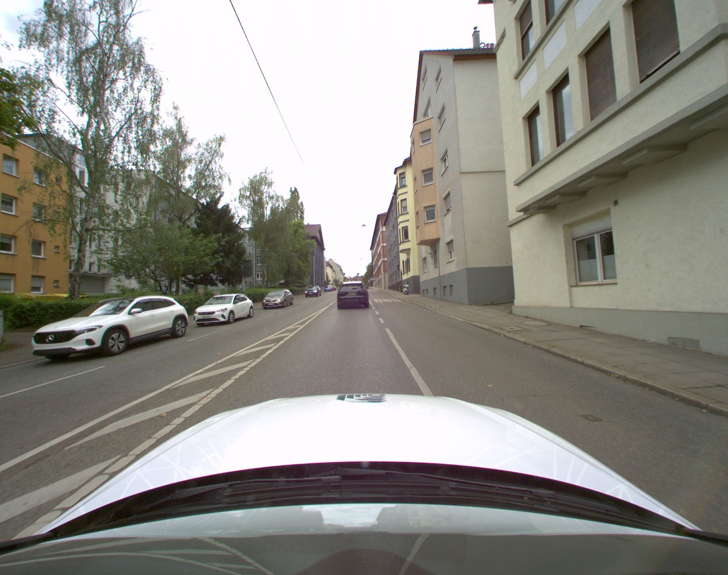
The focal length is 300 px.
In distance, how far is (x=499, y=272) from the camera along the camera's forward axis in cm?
1703

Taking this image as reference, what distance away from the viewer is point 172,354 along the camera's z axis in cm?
781

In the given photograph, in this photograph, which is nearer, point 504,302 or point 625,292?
point 625,292

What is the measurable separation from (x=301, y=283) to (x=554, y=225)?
53764mm

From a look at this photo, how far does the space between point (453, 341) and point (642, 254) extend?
14.8 ft

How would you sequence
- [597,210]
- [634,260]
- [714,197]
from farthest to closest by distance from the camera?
[597,210]
[634,260]
[714,197]

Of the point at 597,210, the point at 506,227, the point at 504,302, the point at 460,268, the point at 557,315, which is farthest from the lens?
the point at 460,268

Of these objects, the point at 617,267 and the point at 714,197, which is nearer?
the point at 714,197

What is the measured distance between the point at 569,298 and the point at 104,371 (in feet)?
40.3

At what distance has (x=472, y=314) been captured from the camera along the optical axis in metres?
13.3

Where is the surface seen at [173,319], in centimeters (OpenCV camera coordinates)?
(-686, 113, 1047)

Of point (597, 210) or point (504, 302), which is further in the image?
point (504, 302)

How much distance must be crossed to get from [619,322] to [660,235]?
2121mm

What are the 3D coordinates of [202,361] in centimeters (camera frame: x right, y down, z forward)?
(-368, 165, 665)

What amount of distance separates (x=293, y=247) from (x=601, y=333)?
137 ft

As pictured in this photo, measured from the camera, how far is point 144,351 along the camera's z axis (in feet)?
28.5

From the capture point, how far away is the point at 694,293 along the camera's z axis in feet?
18.8

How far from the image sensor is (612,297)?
763 centimetres

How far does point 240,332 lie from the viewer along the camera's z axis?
10929 millimetres

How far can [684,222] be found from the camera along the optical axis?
5.83 meters

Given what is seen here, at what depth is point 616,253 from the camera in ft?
24.0

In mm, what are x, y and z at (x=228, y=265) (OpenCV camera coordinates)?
(-11534, -1838, 24860)

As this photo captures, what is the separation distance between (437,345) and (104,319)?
29.8 feet
